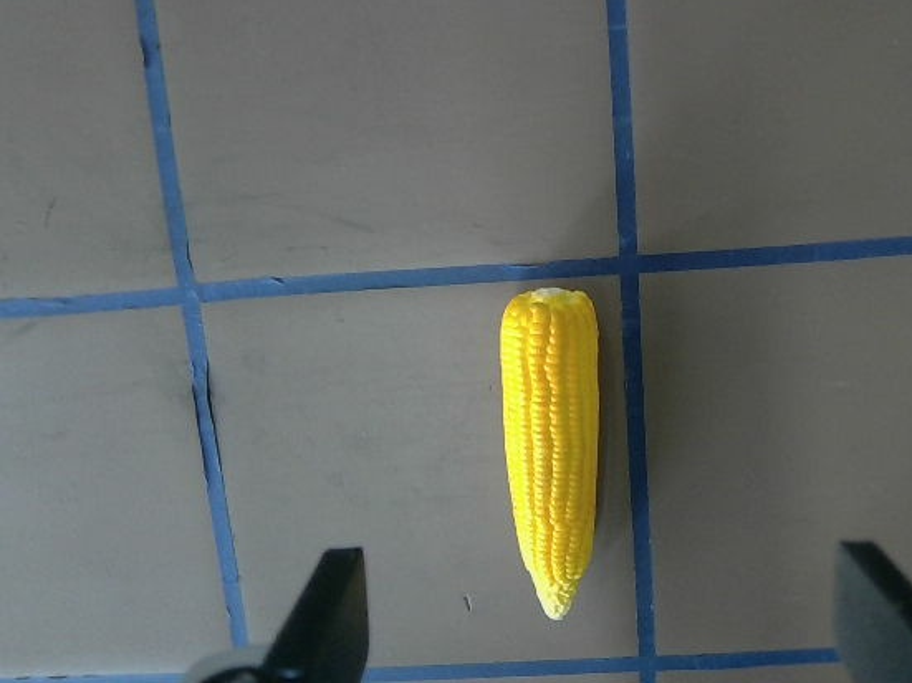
The real-world width of the corn is close to 2 inches.
Looking through the camera, the corn is about 15 inches away.
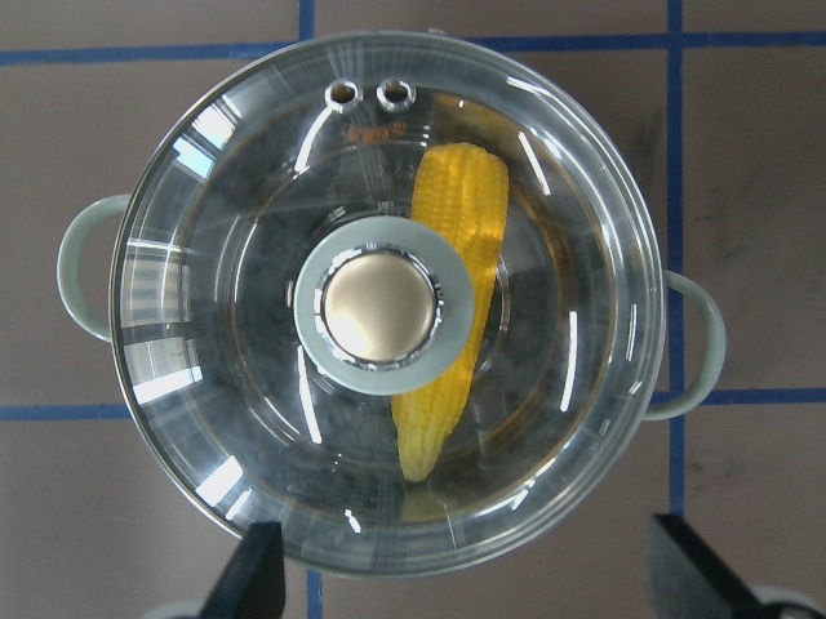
The real-world width of the lid at [227, 222] is close to 9 inches.
Looking through the camera, the lid at [227, 222] is about 12 inches away.
